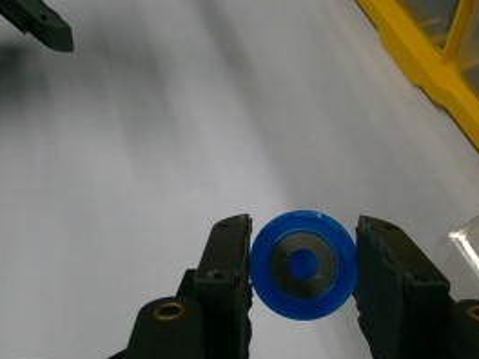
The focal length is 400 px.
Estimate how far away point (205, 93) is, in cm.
30.4
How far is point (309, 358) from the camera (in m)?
0.21
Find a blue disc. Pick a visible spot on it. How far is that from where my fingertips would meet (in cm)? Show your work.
Where the fingertips would meet: at (295, 240), depth ≈ 11.2 cm
Blue disc: at (303, 249), depth ≈ 8.9 cm
Ahead = object depth - fingertip depth = 8.9 - 11.2 = -2.3 cm
Right of the fingertips ≈ 0.0 cm
Down from the fingertips ≈ 0.1 cm
Total distance = √(ahead² + right² + down²) = √((-2.3)² + 0.0² + 0.1²) = 2.3 cm
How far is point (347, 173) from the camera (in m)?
0.26
